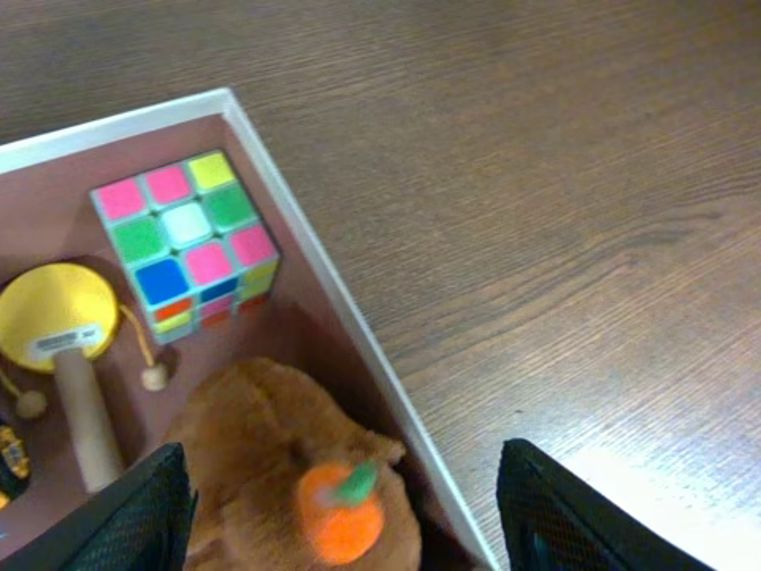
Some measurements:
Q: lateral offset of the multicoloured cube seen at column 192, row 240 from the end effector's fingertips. 6.2 centimetres to the left or so.
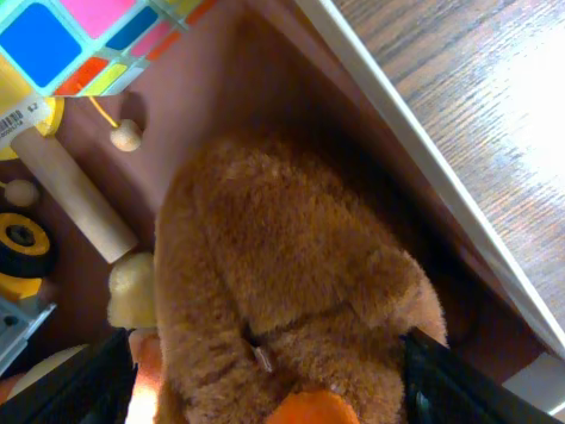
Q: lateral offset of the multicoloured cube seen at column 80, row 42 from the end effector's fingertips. 4.5 centimetres to the left or so.
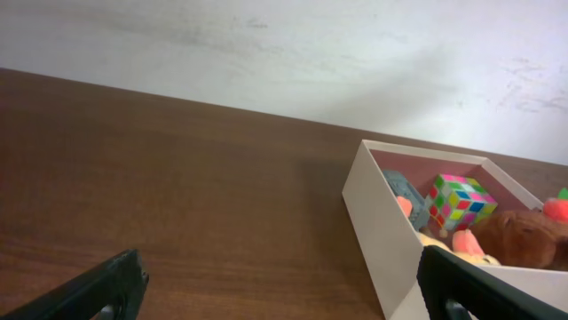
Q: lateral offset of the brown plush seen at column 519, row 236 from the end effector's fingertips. 22.2 centimetres to the right or so.
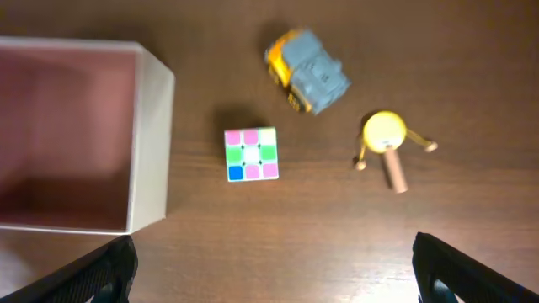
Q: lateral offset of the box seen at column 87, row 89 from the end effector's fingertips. 24.6 centimetres to the left or so.
